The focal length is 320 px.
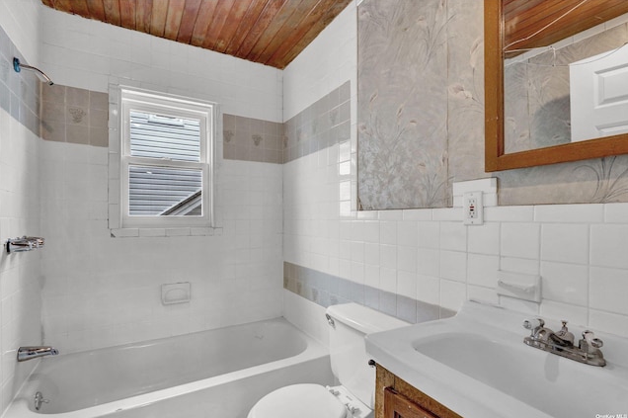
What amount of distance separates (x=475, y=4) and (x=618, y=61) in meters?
0.53

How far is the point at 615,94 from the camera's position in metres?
0.83

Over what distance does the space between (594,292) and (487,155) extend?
507 millimetres

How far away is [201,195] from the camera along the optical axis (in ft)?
7.98

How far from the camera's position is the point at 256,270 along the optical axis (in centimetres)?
256

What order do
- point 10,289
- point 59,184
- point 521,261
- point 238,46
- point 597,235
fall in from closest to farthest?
point 597,235, point 521,261, point 10,289, point 59,184, point 238,46

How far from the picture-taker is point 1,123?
1347mm

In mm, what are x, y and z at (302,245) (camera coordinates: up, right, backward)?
(-272, -85, -2379)

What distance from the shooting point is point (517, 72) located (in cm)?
104

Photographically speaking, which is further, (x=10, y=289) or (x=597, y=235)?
(x=10, y=289)

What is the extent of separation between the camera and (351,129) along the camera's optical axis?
1.84m

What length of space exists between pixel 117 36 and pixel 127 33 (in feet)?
0.24

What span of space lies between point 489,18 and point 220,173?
1920mm

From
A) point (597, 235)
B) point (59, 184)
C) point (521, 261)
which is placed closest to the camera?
point (597, 235)

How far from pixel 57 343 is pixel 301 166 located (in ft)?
6.27

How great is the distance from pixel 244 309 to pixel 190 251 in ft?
2.06

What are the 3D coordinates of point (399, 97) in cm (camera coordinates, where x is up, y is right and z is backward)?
(53, 40, -150)

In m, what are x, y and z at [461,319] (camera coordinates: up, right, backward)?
(-0.39, 0.52, -1.12)

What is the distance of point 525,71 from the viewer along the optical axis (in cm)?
102

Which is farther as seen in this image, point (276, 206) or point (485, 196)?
point (276, 206)

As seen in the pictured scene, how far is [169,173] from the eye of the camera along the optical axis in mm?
2351

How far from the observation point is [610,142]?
32.2 inches

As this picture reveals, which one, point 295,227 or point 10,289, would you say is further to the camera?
point 295,227
